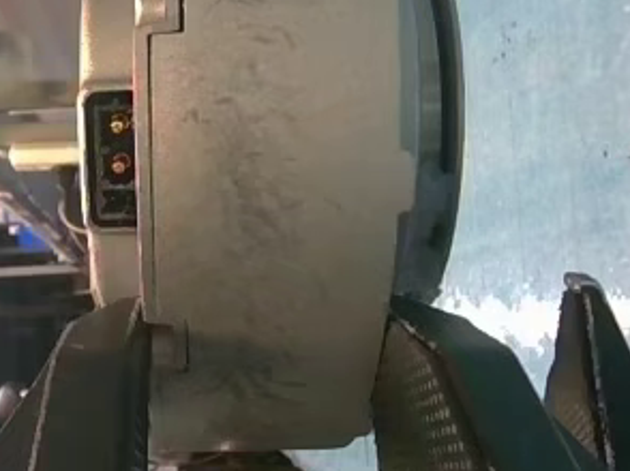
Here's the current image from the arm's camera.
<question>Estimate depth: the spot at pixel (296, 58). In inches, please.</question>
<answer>Roughly 3.4in</answer>
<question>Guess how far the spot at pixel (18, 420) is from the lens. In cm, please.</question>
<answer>Roughly 7.0cm</answer>
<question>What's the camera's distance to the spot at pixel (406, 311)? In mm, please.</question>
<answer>Roughly 91mm</answer>
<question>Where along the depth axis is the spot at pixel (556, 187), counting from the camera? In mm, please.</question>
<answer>Roughly 256mm</answer>
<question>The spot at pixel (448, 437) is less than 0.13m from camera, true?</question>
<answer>Yep</answer>
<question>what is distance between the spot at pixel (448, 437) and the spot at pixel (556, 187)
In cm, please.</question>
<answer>Roughly 19.2cm</answer>
